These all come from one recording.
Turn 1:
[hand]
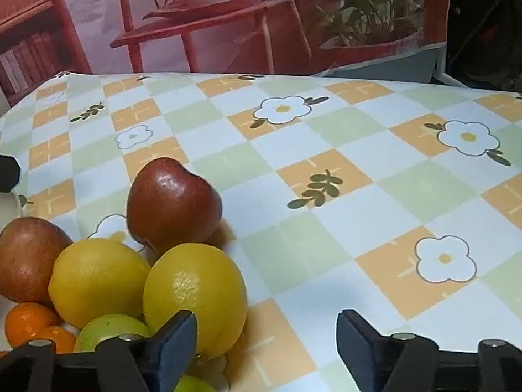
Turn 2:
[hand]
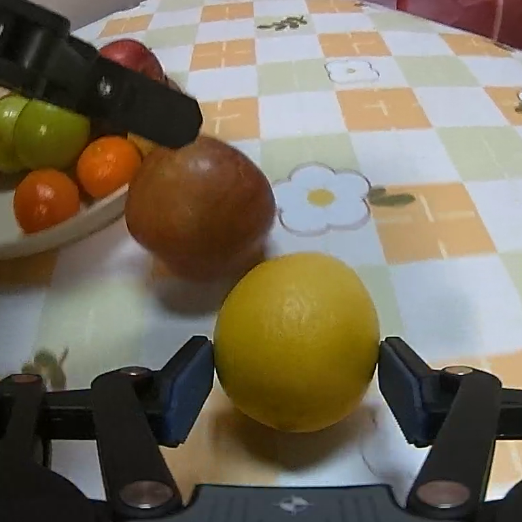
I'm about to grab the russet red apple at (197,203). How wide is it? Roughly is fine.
The real-world width of the russet red apple at (197,203) is close to 6 cm.
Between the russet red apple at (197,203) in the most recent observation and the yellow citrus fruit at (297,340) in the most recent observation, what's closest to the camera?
Comparing how far the russet red apple at (197,203) in the most recent observation and the yellow citrus fruit at (297,340) in the most recent observation are from the camera, the nearer is the yellow citrus fruit.
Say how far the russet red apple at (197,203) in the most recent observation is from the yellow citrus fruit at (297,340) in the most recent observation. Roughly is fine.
Between the russet red apple at (197,203) in the most recent observation and the yellow citrus fruit at (297,340) in the most recent observation, the distance is 9 cm.
